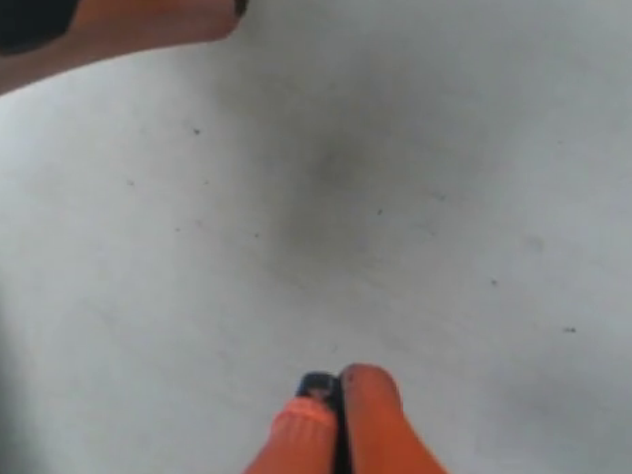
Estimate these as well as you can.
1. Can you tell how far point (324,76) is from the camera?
0.175m
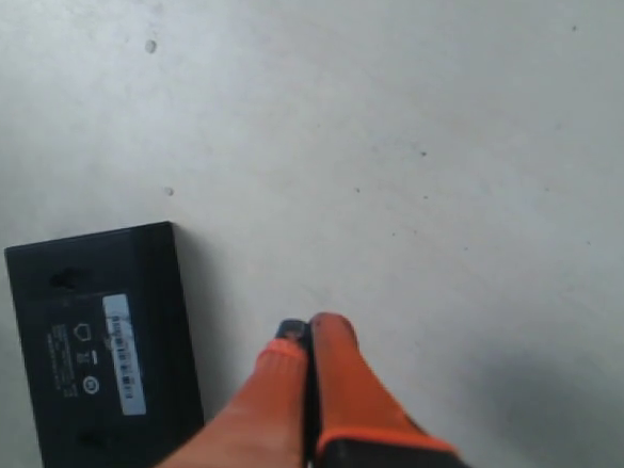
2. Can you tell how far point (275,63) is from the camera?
0.176m
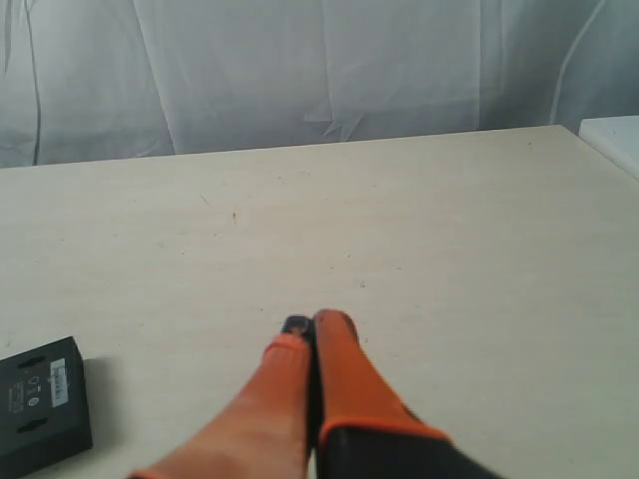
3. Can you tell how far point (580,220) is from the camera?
0.492m
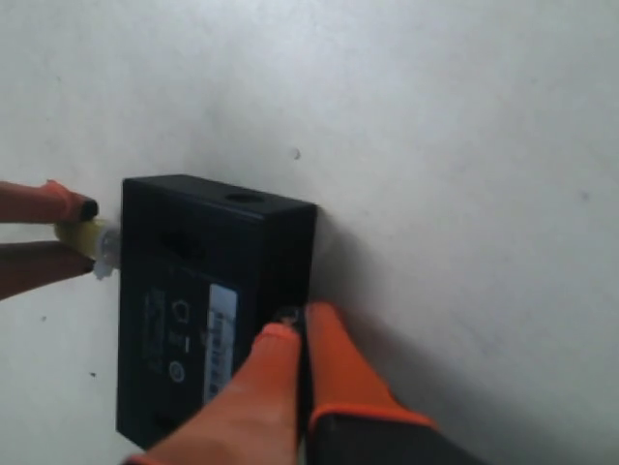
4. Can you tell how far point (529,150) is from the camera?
0.101m
